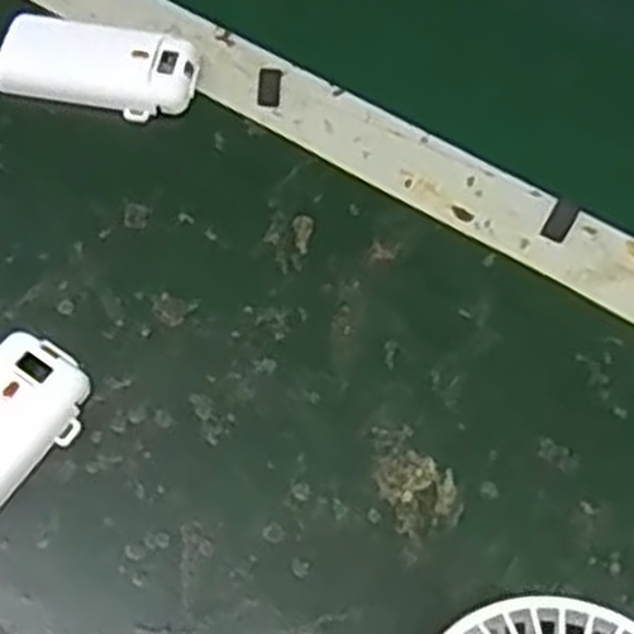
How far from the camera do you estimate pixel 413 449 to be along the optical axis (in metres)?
0.39

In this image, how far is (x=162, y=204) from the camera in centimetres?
42.9

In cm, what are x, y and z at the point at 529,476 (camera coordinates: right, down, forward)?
(7.8, 6.0, 38.6)

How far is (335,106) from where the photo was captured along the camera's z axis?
467 millimetres

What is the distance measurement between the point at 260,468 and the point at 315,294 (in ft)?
0.26

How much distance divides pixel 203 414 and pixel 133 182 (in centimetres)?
11.7

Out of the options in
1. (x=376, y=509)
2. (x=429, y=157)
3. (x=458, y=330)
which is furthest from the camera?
(x=429, y=157)

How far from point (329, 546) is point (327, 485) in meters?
0.02

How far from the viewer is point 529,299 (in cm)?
42.3

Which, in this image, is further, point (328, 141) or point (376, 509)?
point (328, 141)

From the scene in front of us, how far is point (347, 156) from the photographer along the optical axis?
452mm

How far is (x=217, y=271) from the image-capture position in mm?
416

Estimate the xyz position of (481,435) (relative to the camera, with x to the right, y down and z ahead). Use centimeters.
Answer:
(6.2, 4.5, 39.2)

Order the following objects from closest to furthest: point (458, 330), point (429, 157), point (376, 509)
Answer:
point (376, 509), point (458, 330), point (429, 157)

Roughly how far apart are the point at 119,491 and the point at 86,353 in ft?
0.19

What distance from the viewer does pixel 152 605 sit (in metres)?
0.35

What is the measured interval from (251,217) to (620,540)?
0.635ft

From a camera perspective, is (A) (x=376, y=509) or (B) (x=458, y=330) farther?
(B) (x=458, y=330)

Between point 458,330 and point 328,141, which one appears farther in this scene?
point 328,141

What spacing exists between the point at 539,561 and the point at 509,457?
0.04 m

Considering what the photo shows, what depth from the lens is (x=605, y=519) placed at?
1.250 feet

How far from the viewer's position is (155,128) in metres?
0.45

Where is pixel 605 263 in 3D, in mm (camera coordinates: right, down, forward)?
(120, -23, 436)
